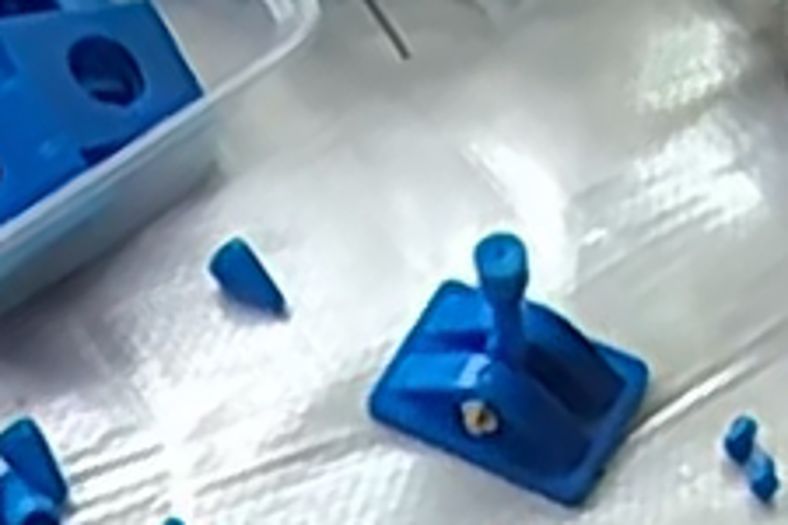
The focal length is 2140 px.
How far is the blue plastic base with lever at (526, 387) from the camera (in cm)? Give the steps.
Endpoints: (422, 310), (624, 445)
Real size ≈ 4.4 cm
Size in pixels = √((624 − 422)² + (445 − 310)²) = 243 px
Depth = focal length × real size / size in pixels = 2140 × 4.4 / 243 = 38.7 cm
